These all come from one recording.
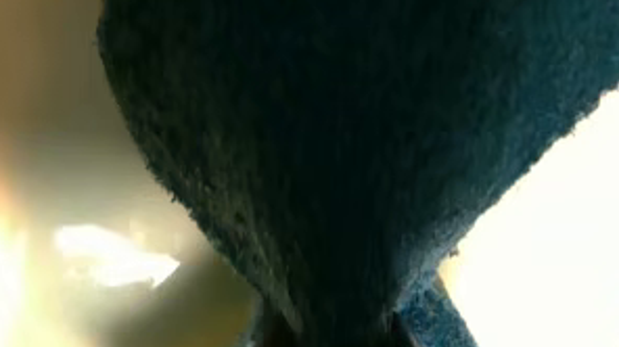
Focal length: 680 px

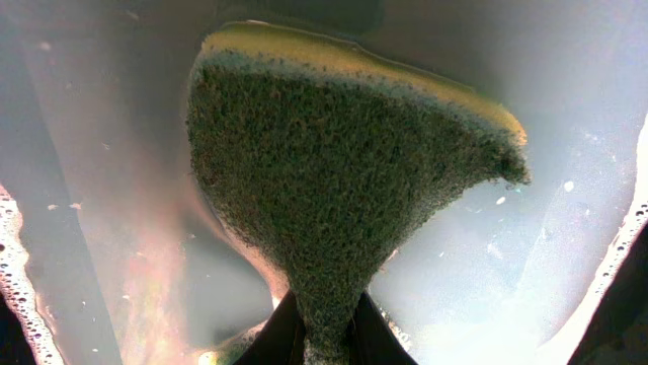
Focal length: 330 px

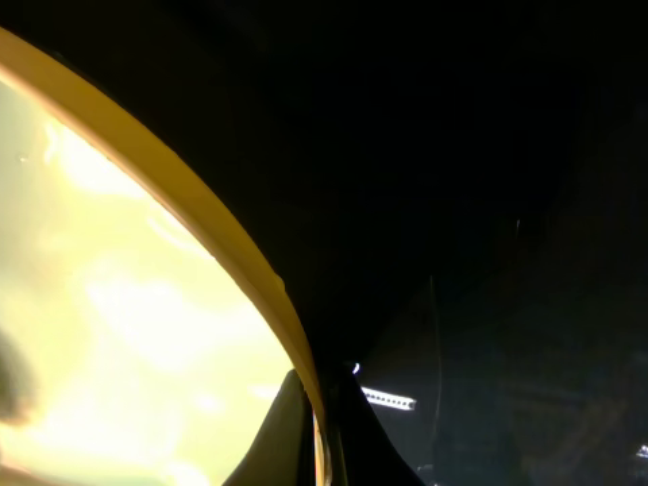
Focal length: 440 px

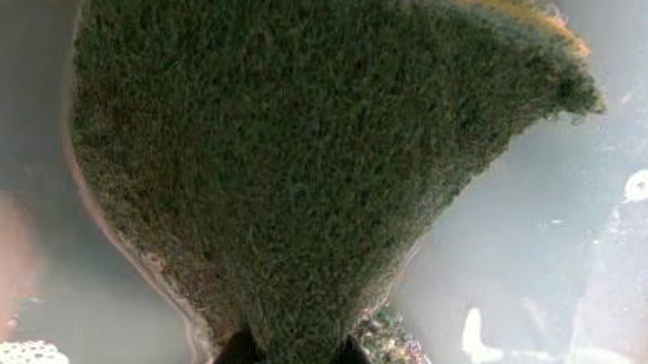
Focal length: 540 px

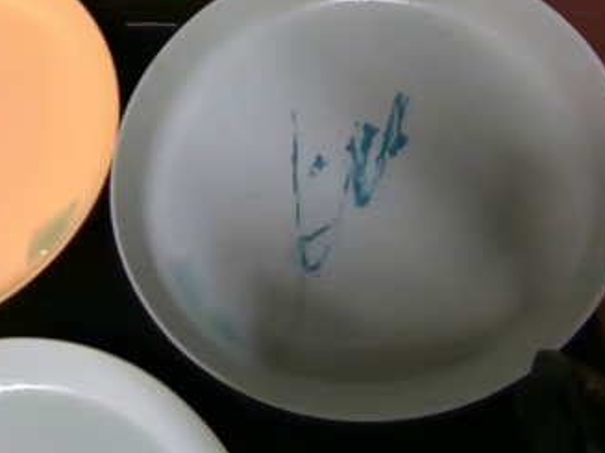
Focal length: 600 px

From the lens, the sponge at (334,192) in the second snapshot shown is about 2.9 inches away.
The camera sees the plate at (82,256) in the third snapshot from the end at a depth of 3.8 inches.
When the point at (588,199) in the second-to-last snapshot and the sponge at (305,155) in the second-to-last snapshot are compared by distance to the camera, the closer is the sponge at (305,155) in the second-to-last snapshot.
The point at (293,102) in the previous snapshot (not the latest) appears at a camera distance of 3.0 inches.
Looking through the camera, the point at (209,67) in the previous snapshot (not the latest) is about 2.9 inches away.
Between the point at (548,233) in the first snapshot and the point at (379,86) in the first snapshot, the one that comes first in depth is the point at (379,86) in the first snapshot.
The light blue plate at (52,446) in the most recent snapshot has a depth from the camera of 7.8 inches.
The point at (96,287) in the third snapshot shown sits 3.9 inches from the camera.
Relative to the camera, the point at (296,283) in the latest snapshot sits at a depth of 8.7 inches.
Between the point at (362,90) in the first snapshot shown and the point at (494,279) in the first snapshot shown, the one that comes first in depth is the point at (362,90) in the first snapshot shown.
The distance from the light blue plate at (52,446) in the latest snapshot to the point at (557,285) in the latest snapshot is 6.9 inches.
